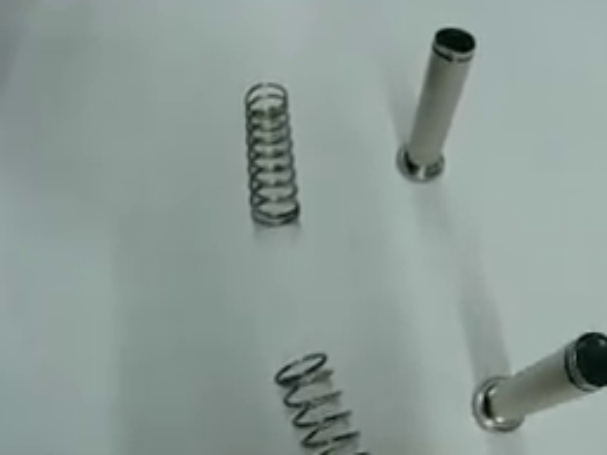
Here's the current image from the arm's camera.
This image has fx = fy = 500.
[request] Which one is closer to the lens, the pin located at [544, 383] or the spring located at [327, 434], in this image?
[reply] The pin.
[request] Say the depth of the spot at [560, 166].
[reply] 0.172 meters, roughly.
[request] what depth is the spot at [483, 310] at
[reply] The spot at [483, 310] sits about 0.145 meters away.
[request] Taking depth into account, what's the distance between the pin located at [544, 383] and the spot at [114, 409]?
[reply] My estimate is 0.115 meters.
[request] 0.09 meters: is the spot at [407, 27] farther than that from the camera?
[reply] yes
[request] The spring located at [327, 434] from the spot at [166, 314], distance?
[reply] It comes to 0.060 meters.
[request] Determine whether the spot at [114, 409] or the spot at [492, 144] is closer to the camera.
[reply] That's the spot at [114, 409].
